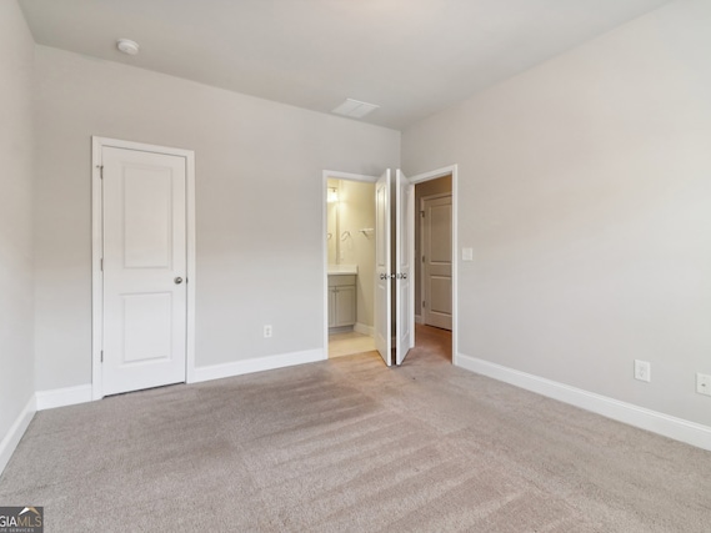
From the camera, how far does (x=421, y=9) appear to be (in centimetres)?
224

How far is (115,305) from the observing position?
295cm

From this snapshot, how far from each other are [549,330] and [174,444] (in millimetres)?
2812

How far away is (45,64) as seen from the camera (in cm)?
271

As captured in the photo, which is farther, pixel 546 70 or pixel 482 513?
pixel 546 70

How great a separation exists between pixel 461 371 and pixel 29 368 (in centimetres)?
349

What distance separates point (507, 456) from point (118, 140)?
142 inches

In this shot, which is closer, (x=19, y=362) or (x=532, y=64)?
(x=19, y=362)

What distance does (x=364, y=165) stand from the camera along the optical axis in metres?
4.23

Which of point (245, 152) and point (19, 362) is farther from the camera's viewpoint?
point (245, 152)

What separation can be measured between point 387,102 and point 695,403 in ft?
11.1

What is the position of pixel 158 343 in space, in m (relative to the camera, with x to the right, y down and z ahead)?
(-1.69, 0.66, 3.11)

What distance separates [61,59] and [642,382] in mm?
4772

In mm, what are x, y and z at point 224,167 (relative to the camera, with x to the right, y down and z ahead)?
(-1223, -923, 3373)

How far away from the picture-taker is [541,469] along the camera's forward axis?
1865 mm

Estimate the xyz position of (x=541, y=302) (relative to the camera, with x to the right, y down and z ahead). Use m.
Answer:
(1.54, 0.30, 2.93)

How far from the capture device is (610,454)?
2008mm

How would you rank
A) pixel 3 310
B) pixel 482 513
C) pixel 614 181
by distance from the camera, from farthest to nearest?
pixel 614 181 → pixel 3 310 → pixel 482 513

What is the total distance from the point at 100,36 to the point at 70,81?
49 centimetres

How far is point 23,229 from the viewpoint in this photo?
241cm

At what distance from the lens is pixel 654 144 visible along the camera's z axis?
2256mm

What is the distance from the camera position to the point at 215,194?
3328mm

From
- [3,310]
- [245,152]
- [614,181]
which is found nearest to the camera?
[3,310]
